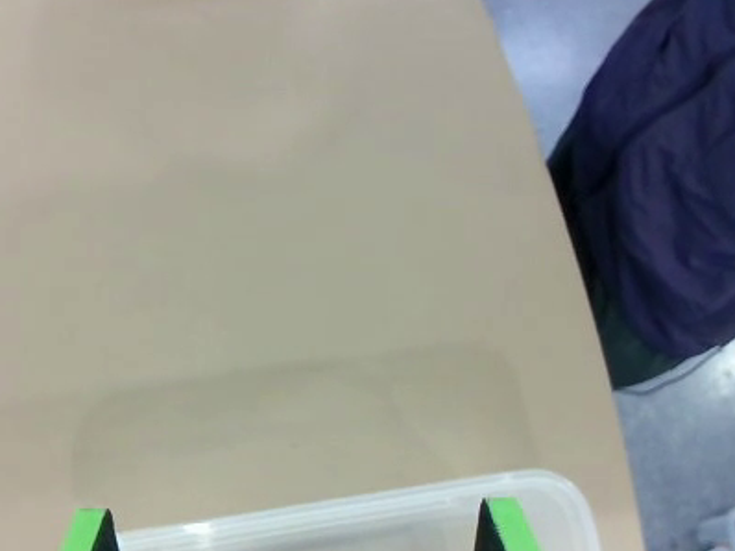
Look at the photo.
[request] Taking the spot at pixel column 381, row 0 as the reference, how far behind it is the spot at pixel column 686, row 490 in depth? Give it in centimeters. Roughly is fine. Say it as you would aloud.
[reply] seventy-eight centimetres
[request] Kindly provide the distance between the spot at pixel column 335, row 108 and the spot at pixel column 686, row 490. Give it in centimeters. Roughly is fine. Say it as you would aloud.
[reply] one hundred thirty-one centimetres
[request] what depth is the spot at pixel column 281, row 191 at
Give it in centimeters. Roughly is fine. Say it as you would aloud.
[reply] fifty-four centimetres
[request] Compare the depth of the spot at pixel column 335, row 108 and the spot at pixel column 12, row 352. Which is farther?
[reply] the spot at pixel column 335, row 108
